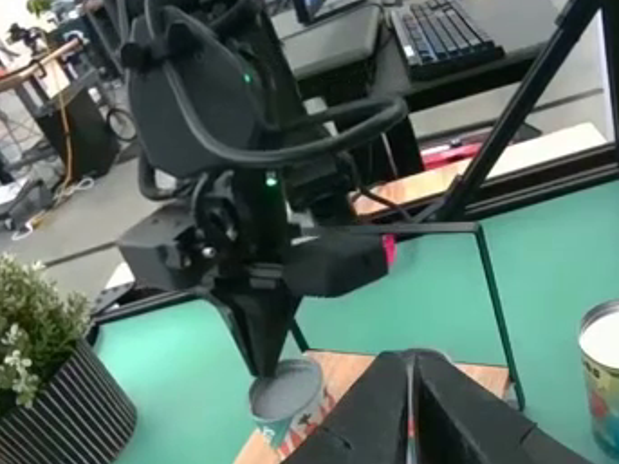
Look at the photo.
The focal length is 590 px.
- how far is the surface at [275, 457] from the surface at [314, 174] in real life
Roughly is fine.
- Approximately 13 inches.
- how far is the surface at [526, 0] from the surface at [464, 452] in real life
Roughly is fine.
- Approximately 48 inches.
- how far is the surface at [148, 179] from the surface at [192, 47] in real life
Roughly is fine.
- Approximately 4 inches.
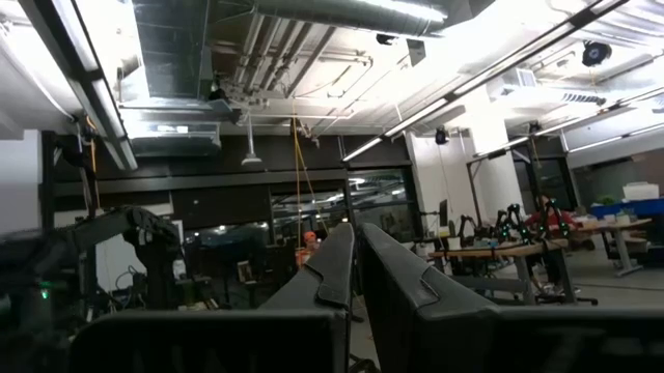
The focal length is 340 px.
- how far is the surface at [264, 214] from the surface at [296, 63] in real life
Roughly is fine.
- Approximately 88 inches.
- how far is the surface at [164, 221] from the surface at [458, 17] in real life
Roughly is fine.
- Approximately 104 inches.
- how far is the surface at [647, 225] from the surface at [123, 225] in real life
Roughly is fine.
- Approximately 227 inches.
